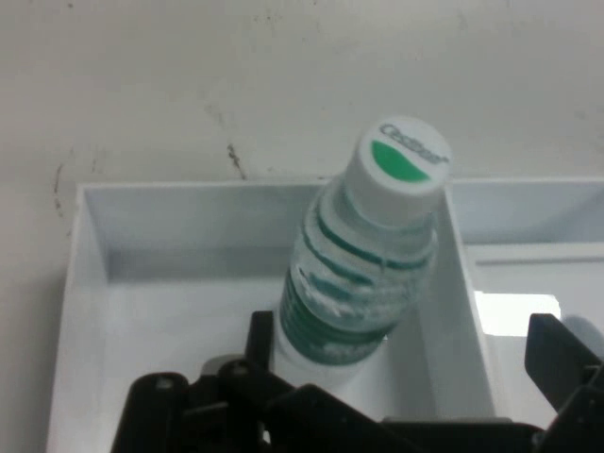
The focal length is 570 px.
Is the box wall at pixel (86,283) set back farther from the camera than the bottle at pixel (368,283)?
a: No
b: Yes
b
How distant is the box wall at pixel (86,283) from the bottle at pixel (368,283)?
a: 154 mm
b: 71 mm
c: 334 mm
a
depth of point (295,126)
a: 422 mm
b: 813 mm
a
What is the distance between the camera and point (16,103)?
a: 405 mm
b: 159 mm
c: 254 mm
a
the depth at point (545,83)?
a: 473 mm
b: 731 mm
a
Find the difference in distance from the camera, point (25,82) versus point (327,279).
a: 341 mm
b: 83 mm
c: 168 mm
c
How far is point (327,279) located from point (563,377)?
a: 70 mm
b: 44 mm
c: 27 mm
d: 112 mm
d
